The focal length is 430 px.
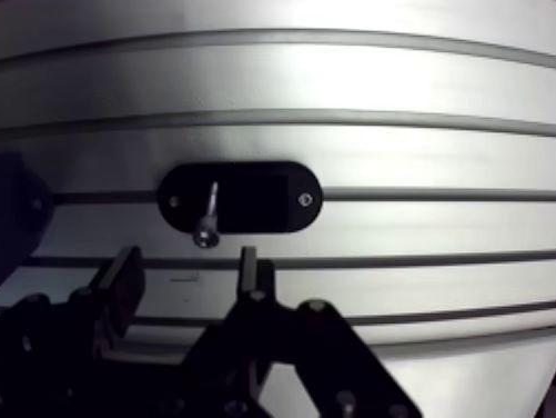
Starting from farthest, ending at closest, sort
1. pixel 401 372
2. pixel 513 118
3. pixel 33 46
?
pixel 401 372 → pixel 513 118 → pixel 33 46

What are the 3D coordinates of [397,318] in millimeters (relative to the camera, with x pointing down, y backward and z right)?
(85, -315, 94)

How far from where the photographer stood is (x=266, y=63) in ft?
0.799

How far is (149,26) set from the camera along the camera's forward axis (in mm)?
233

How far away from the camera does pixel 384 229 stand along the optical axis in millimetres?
283

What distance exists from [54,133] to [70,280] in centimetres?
11.3

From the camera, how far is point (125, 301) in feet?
0.494

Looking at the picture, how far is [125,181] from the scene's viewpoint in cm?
26.7

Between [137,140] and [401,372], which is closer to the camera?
[137,140]

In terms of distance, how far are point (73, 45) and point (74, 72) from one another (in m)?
0.019

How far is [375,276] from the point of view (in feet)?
0.968

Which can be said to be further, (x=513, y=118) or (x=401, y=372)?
(x=401, y=372)

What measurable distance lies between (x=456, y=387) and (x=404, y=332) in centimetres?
8.0

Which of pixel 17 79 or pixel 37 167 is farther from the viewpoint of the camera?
pixel 37 167

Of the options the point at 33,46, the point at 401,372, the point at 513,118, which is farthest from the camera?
the point at 401,372

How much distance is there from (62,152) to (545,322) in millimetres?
414

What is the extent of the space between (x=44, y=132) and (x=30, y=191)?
0.042 m

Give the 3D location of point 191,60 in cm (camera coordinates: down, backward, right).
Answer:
(-8.9, -24.2, -5.2)

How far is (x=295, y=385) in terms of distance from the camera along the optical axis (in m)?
0.316

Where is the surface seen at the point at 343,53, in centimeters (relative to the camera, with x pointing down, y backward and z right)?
(-9.3, -24.2, 4.0)

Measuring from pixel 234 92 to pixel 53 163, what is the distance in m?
0.134

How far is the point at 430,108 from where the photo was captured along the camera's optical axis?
25.3 cm

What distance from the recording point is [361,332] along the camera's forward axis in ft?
1.029
